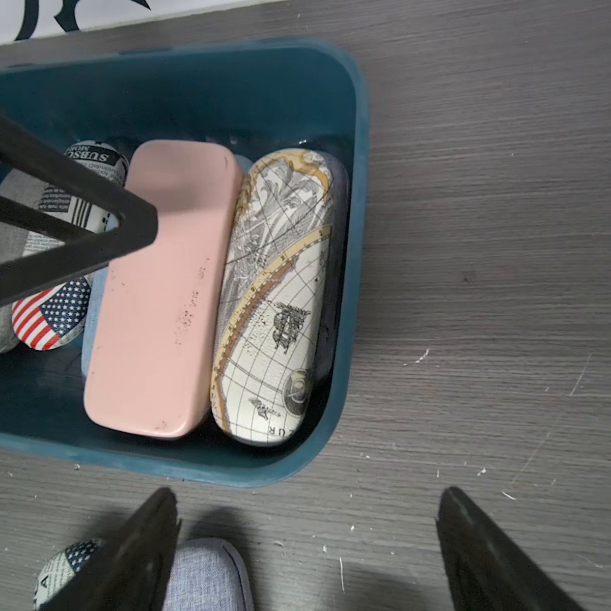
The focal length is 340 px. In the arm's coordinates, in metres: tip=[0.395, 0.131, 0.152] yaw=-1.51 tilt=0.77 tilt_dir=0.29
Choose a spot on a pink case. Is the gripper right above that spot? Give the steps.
Pink case: pixel (146, 393)
Spot straight below the gripper: (362, 453)
Gap right in the picture ~ -0.112 m
Gap up in the picture ~ 0.032 m
Picture right, in the arm's axes = (cos(yaw), sin(yaw)) = (cos(-1.51), sin(-1.51)) = (0.061, -0.998)
Picture up, in the arm's axes = (-sin(yaw), cos(yaw)) = (0.998, 0.061)
Move = gap right * picture right + gap up * picture up = -0.112 * (0.061, -0.998) + 0.032 * (0.998, 0.061) = (0.025, 0.114) m
Target = tip + move = (0.395, 0.131) + (0.025, 0.114) = (0.420, 0.245) m
Length of the move = sqrt(0.025**2 + 0.114**2) = 0.117 m
Lined up (within 0.02 m)? 0.117 >= 0.02, so no
